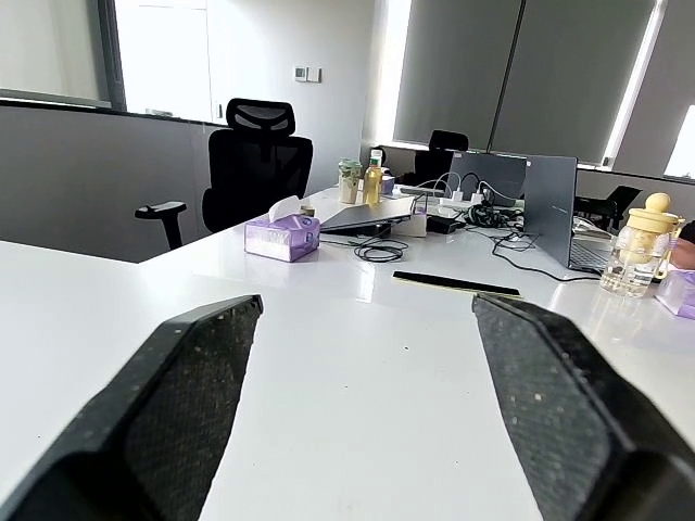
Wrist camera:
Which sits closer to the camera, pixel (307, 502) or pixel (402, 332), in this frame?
pixel (307, 502)
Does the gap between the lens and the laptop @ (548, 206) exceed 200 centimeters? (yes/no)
no
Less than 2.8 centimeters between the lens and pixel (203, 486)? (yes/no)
no
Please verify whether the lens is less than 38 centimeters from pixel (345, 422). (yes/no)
yes
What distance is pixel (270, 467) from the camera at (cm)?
22.3 centimeters
